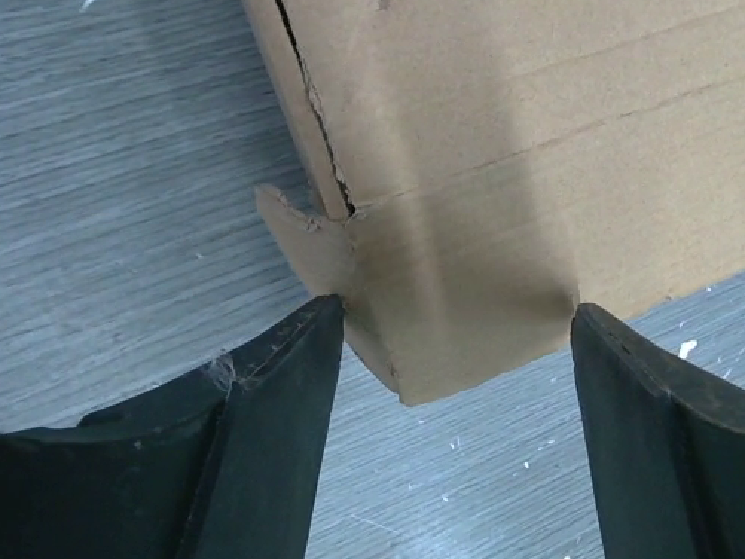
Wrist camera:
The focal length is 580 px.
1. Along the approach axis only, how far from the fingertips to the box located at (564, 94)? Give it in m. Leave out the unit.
0.028
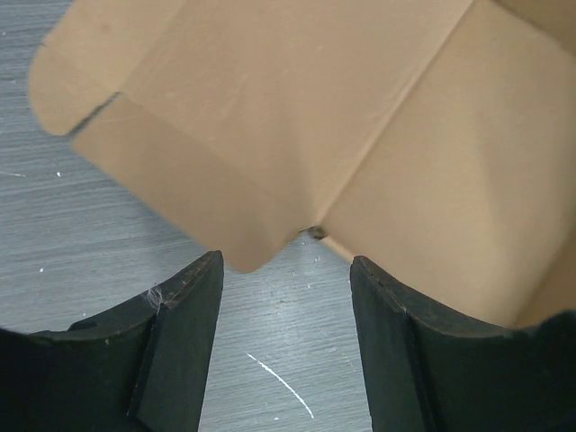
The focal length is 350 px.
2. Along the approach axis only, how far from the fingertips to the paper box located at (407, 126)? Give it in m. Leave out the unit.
0.159
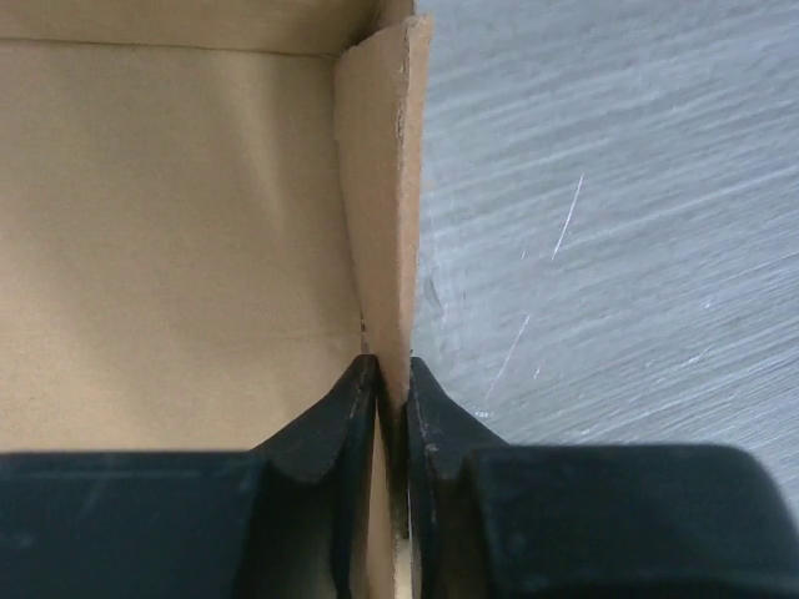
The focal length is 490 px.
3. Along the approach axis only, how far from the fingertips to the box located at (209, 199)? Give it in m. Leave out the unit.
0.029
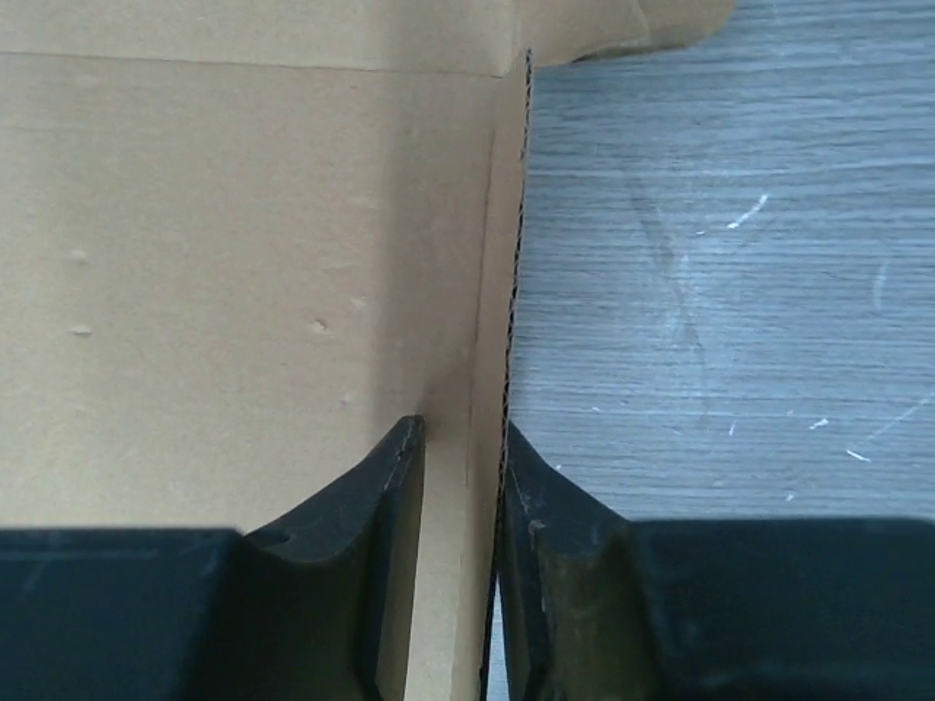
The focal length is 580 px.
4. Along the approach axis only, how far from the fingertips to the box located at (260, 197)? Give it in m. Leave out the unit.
0.059
